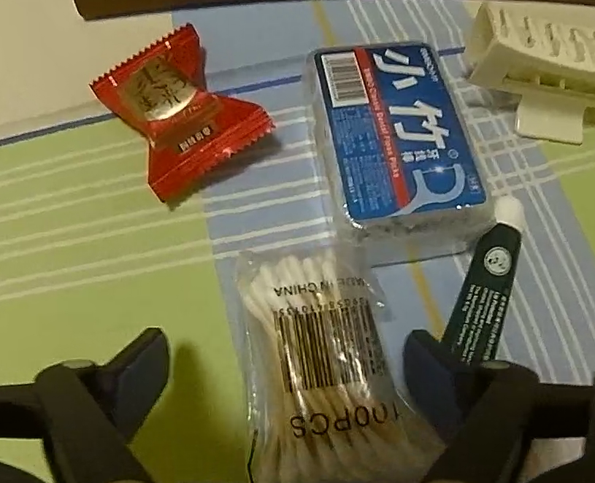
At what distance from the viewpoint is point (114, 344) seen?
18.3 cm

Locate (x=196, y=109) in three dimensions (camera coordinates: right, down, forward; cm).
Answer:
(-3.7, -4.9, 19.5)

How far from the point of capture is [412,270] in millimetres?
197

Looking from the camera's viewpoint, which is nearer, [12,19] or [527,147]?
[527,147]

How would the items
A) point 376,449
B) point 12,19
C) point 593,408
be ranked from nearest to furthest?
point 593,408, point 376,449, point 12,19

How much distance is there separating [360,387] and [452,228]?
2.65 inches

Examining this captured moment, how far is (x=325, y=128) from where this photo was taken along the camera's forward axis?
19.0 cm

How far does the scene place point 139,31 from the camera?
0.785 feet

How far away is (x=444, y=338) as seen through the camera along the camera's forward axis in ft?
0.591

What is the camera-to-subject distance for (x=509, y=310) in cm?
19.2

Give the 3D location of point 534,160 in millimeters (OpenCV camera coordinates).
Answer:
(103, -34, 219)

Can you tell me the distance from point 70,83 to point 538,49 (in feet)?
0.665

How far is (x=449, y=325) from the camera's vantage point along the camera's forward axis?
7.16 inches

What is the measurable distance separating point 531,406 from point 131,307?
144mm

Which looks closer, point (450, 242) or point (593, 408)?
point (593, 408)

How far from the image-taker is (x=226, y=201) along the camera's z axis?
0.207m

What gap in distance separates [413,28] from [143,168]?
0.143m

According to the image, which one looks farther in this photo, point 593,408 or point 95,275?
point 95,275

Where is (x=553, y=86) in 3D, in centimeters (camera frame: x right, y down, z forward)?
(10.9, -6.5, 20.7)

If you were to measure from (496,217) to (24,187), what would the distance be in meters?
0.188

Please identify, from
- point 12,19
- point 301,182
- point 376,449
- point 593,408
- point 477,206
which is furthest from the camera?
point 12,19

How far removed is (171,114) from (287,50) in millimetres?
73

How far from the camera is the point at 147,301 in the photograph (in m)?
0.190
